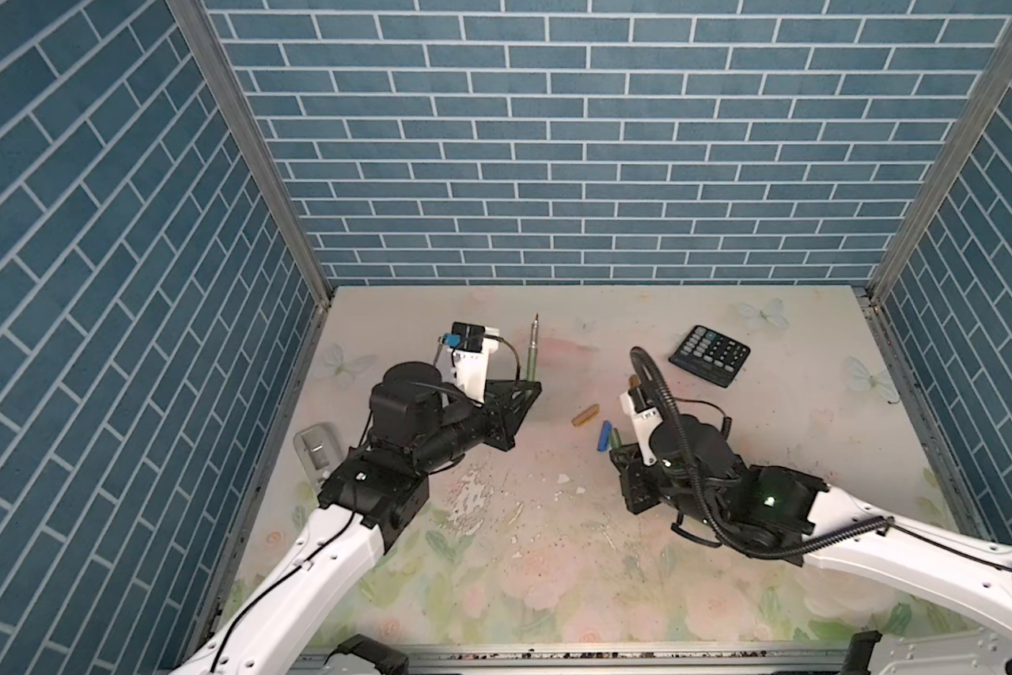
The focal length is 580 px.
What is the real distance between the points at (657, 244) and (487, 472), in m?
0.562
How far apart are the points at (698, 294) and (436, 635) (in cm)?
80.7
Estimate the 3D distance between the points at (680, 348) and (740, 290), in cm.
23.7
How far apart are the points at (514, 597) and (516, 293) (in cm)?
62.2
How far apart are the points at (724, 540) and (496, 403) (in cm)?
27.4
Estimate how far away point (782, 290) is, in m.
1.248
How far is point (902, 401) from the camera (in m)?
1.074
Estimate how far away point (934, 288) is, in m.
1.088
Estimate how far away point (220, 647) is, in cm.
42.8
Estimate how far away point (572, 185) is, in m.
1.067
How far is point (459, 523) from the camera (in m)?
0.916
